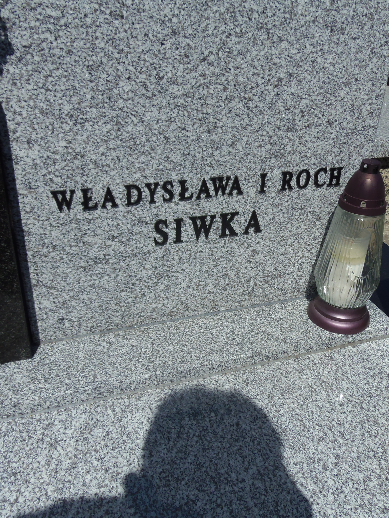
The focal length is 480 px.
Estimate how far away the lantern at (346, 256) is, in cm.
86.5
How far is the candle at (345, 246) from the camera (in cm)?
86.5
